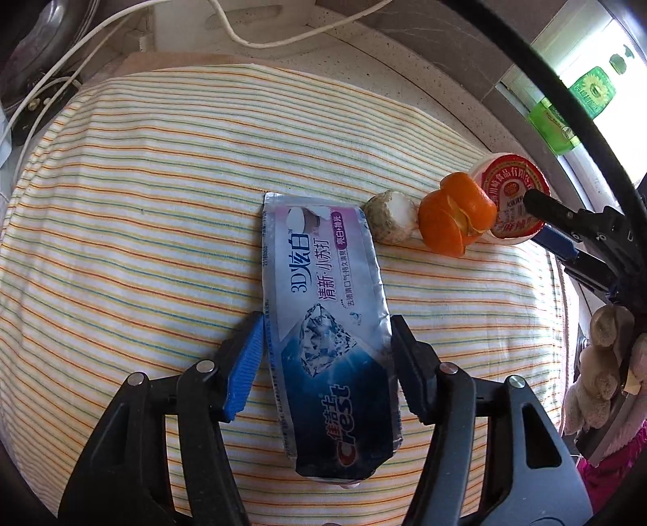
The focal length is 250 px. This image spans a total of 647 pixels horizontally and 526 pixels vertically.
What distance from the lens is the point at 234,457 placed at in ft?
0.292

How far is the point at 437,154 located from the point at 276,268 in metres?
0.195

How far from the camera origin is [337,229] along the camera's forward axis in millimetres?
129

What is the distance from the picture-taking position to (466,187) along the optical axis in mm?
139

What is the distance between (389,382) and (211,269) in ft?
0.335

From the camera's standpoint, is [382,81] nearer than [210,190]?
No

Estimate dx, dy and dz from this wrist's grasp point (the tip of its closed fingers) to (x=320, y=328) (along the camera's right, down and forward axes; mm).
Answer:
(-2, -4, -26)

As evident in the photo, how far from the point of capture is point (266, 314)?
0.108 metres

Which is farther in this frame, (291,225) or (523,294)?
(523,294)

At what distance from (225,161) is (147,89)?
0.129 m

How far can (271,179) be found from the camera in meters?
0.148

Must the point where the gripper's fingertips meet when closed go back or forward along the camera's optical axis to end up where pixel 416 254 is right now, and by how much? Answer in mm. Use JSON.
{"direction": "forward", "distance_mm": 28}

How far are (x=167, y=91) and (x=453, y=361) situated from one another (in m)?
0.302

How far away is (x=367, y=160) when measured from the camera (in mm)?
177

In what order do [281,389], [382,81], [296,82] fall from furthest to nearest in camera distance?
[382,81], [296,82], [281,389]

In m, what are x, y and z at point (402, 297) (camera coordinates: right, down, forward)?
(0.047, 0.024, 0.143)

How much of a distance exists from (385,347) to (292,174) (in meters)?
0.116

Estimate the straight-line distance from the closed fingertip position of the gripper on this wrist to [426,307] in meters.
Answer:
0.065

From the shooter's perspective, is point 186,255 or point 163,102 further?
point 163,102

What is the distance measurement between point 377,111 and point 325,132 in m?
0.074

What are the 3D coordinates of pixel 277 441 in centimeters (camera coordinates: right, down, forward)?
(-2.4, 9.3, 9.8)

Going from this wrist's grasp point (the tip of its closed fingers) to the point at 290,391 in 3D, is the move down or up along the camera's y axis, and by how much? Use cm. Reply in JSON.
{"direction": "down", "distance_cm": 2.1}

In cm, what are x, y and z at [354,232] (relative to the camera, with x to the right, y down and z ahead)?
(1.6, -1.3, 12.9)

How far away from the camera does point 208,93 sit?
6.18 inches

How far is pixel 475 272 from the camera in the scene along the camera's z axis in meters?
0.164

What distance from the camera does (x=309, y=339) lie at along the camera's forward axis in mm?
103

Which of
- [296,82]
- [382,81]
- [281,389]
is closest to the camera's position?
[281,389]
